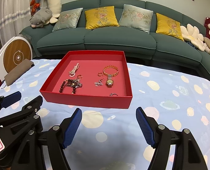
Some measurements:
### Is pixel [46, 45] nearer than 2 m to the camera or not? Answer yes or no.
Yes

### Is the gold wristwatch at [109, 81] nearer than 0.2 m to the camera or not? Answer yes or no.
No

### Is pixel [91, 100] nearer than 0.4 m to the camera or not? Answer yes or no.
Yes

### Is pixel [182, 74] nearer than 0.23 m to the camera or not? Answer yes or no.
No

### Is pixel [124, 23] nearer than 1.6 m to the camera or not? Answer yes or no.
Yes

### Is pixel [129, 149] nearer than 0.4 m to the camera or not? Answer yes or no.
Yes

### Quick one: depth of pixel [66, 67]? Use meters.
0.372 m

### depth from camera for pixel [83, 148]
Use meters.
0.161 m

